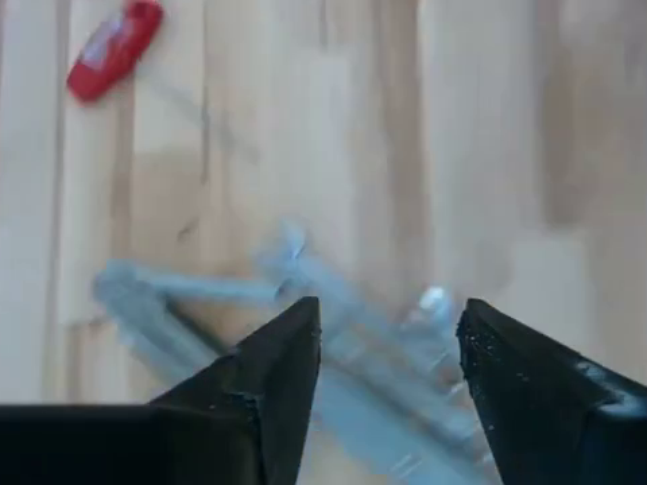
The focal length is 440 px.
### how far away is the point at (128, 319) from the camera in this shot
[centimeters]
26.2 cm, roughly.

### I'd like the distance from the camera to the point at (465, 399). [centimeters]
23.6 cm, roughly.

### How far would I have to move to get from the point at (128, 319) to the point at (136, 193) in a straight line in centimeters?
7.6 cm

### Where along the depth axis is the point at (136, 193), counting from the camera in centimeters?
Around 27.1 cm.

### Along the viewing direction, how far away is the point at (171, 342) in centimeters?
Estimated at 25.8 cm.

